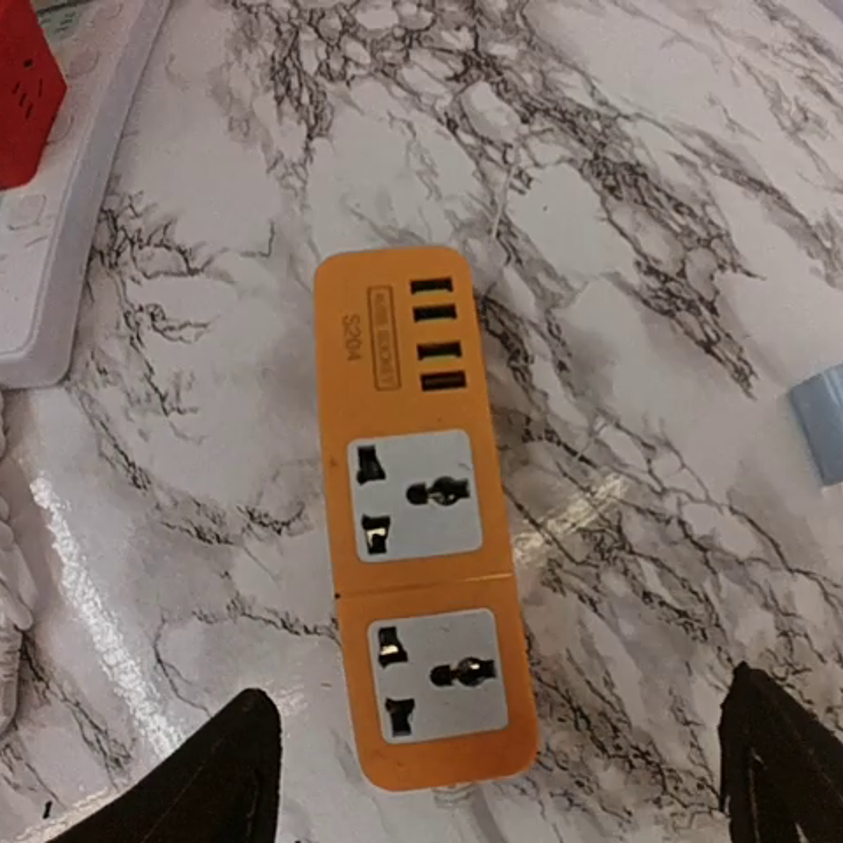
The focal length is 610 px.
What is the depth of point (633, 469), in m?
0.206
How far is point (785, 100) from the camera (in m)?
0.287
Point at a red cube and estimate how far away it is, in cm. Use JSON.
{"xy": [2, 86], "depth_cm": 14.3}
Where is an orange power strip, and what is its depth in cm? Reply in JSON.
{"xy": [427, 601], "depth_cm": 15.5}
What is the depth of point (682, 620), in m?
0.192
